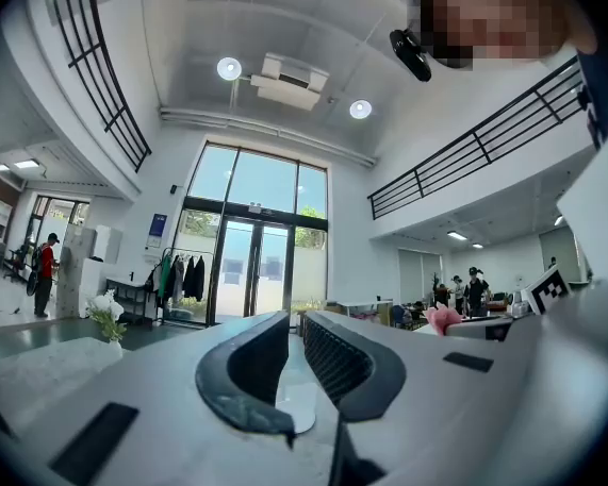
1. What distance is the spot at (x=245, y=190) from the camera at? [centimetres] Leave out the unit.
353.6
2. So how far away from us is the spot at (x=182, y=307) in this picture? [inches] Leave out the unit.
102.0
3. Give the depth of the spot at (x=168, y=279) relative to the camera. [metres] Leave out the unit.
2.152
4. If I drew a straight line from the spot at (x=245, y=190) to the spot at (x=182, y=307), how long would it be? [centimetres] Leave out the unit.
291.1
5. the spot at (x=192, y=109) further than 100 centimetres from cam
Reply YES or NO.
YES
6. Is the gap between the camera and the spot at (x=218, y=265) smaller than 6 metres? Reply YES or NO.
YES
